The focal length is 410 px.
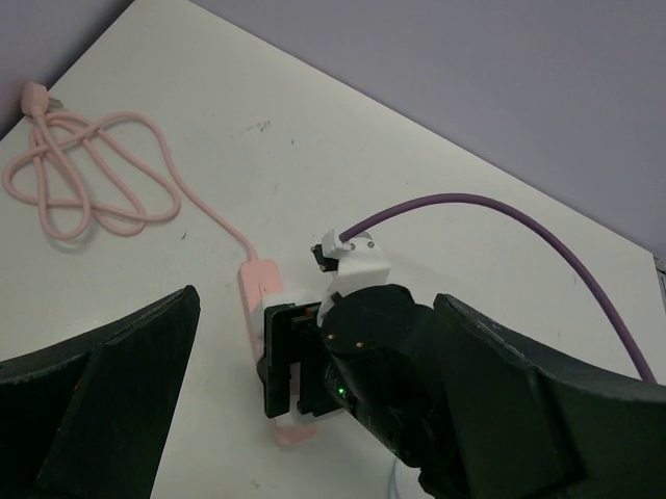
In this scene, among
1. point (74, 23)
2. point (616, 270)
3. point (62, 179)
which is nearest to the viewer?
point (62, 179)

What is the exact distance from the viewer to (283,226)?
543 millimetres

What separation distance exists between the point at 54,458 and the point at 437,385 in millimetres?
183

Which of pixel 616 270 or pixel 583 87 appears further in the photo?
pixel 616 270

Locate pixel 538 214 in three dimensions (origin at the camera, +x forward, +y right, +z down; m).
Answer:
(0.768, 0.393, -0.071)

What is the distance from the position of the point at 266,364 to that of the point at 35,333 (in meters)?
0.237

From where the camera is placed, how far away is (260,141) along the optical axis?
58.5 cm

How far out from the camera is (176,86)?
22.35 inches

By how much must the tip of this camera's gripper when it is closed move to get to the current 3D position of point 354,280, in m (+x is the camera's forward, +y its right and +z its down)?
(0.163, 0.023, 0.004)

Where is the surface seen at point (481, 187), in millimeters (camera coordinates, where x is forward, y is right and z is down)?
(734, 271, -117)

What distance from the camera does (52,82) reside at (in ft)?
1.678

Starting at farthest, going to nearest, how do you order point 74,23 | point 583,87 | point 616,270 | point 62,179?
point 616,270 → point 583,87 → point 74,23 → point 62,179

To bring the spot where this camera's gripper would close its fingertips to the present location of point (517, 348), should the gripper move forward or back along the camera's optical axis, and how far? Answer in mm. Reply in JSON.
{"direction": "back", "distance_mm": 57}

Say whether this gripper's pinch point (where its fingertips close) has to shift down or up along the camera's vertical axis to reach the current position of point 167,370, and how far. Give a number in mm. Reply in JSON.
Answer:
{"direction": "down", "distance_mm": 18}

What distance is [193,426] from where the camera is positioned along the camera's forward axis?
1.337 feet

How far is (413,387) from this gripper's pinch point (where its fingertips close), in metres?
0.106

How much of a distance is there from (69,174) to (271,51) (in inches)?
14.88

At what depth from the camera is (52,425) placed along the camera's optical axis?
7.2cm

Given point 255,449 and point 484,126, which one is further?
point 484,126

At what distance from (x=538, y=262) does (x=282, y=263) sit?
0.468m

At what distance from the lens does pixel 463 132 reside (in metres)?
0.729

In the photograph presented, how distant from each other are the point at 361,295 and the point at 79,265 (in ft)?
1.092

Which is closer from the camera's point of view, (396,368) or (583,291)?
(396,368)

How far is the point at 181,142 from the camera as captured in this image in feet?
1.754

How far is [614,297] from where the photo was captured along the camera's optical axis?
758mm

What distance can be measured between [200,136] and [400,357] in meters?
0.451

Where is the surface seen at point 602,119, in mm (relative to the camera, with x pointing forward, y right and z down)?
(642, 431, -212)
